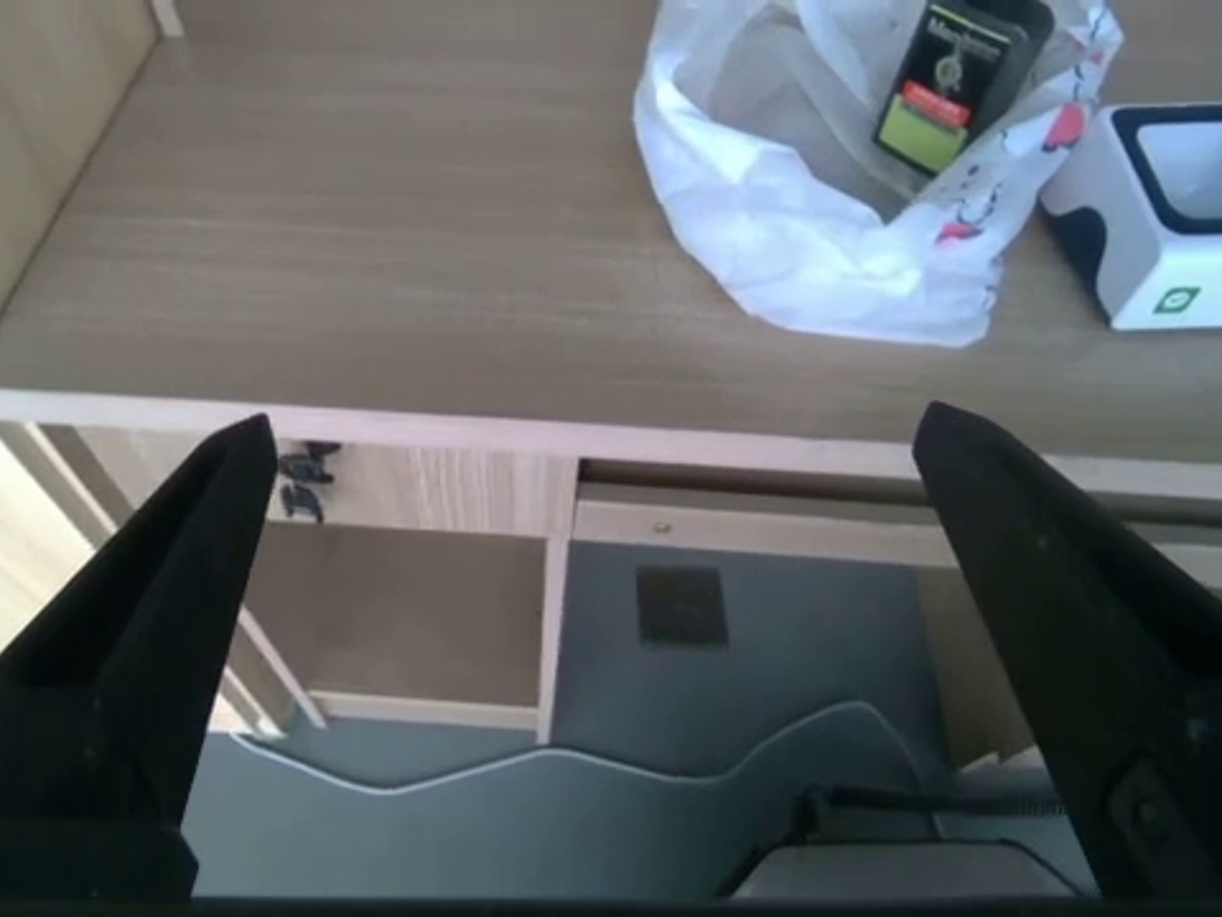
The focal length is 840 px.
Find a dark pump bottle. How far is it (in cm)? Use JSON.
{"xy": [953, 75], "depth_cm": 46.3}
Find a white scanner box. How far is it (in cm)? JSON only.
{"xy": [1202, 177], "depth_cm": 42.5}
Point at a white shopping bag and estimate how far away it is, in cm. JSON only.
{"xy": [818, 207], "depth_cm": 39.0}
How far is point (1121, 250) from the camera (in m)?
0.430
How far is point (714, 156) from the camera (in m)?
0.421
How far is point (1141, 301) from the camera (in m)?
0.426
